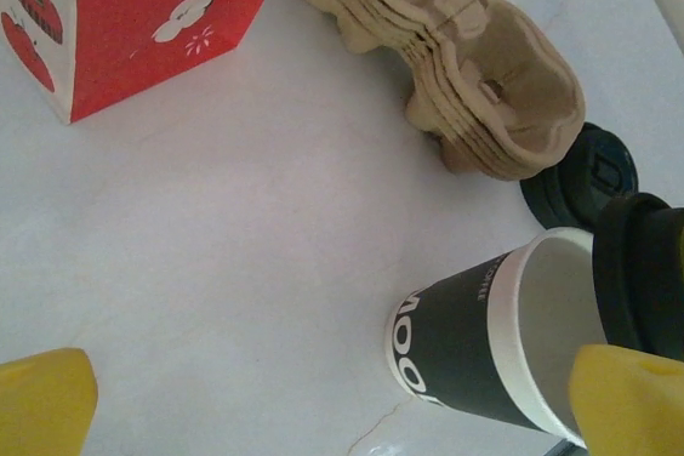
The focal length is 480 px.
Looking at the image, how far left or right of the fingertips is the cup at (x=485, y=342) in inches?
right 2.5 inches

My fingers vs the black lid at (x=569, y=194): how far apart, left to right in inches?
right 6.8 inches

